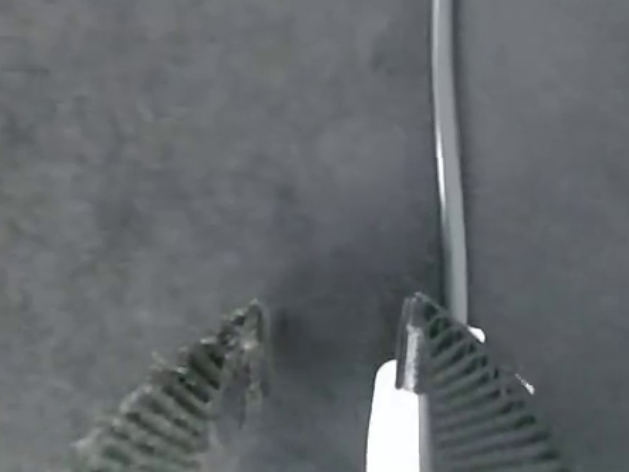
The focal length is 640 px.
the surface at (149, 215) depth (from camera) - 12.4 centimeters
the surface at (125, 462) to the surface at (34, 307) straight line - 4.9 centimeters
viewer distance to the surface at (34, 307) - 12.6 centimeters
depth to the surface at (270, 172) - 12.4 centimeters
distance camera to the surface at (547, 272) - 13.2 centimeters
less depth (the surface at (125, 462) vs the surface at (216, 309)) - the surface at (125, 462)
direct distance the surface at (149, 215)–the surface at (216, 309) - 2.2 centimeters
